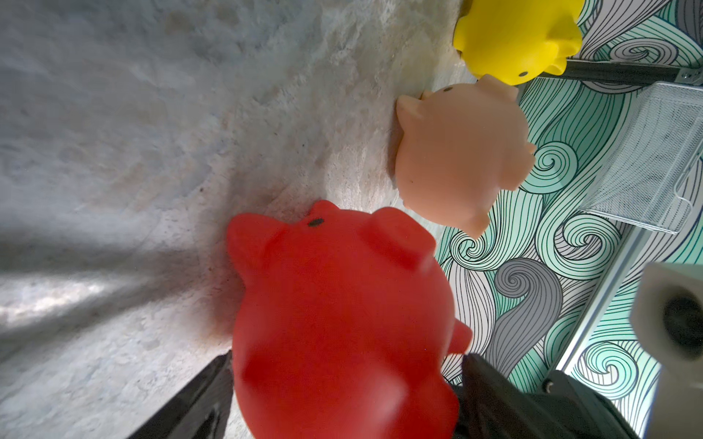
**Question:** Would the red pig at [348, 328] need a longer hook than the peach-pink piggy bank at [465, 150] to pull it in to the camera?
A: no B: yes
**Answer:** A

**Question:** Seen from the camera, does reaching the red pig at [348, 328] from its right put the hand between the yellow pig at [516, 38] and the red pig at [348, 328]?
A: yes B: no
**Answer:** A

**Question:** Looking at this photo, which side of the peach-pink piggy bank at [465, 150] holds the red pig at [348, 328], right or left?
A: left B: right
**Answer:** A

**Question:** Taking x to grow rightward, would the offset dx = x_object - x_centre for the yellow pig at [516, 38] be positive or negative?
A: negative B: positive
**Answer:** B

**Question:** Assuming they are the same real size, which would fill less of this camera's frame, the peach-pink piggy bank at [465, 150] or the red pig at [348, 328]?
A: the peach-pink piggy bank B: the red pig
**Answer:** A

